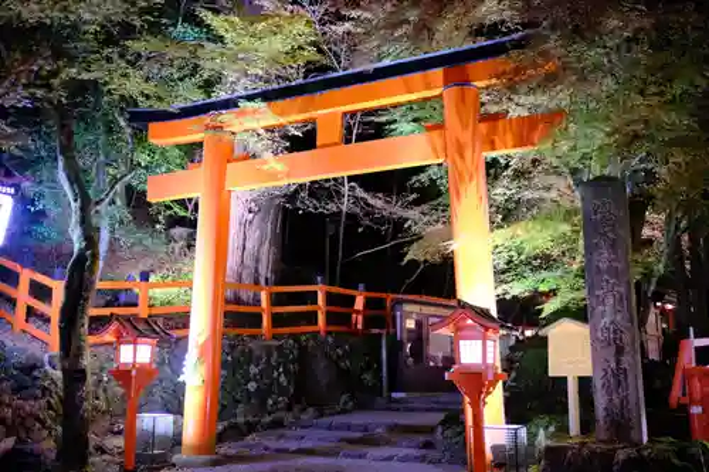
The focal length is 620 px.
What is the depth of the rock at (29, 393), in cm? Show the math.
Endpoints: (18, 393), (41, 393)
True size ≈ 36.7 cm
Size in the image = 41 - 18 = 23 px
Depth = focal length × true size / size in the image = 620 × 36.7 / 23 = 989.3 cm
